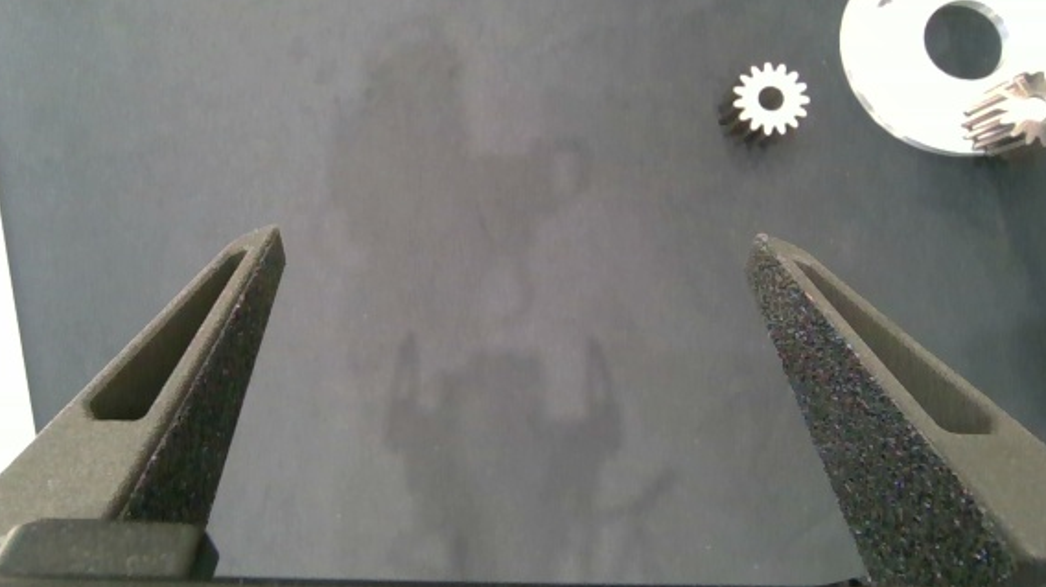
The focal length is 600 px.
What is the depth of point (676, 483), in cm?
34.1
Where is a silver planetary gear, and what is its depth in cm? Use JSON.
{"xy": [767, 103], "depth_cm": 35.3}
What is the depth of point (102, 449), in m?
0.071
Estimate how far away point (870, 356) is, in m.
0.089
